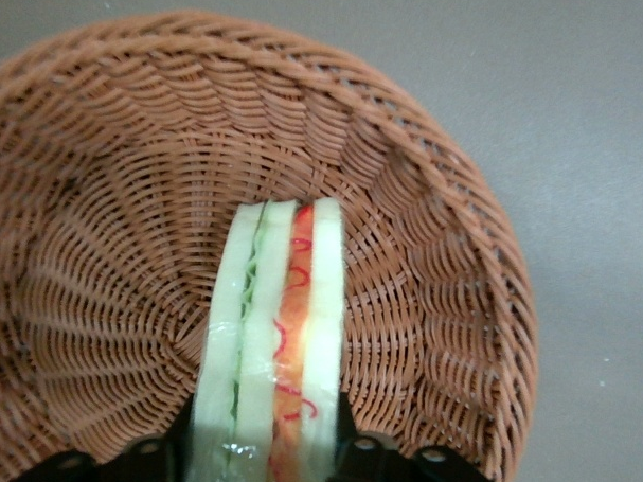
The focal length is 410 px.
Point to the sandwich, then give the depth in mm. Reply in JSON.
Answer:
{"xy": [271, 346], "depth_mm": 135}

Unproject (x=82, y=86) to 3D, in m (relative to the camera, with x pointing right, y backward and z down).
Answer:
(-0.097, -0.167, -0.063)

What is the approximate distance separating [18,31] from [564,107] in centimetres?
27.6

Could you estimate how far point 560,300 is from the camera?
0.21m

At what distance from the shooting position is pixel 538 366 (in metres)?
0.22

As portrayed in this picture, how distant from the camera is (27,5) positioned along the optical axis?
208 millimetres

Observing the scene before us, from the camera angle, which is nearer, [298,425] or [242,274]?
[298,425]

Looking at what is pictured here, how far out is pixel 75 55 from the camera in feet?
0.51

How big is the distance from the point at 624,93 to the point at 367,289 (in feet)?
0.52

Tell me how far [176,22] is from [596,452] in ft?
0.97

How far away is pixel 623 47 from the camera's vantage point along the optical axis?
0.644 feet

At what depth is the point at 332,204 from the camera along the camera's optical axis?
0.562ft

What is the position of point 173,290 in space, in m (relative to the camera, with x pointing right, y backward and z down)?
(-0.075, -0.208, 0.025)

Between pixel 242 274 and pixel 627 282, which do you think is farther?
pixel 627 282

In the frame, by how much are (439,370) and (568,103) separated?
14.6 cm

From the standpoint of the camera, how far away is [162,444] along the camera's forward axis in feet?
0.36

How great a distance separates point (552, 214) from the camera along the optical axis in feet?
0.68

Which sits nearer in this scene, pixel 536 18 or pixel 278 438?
pixel 278 438
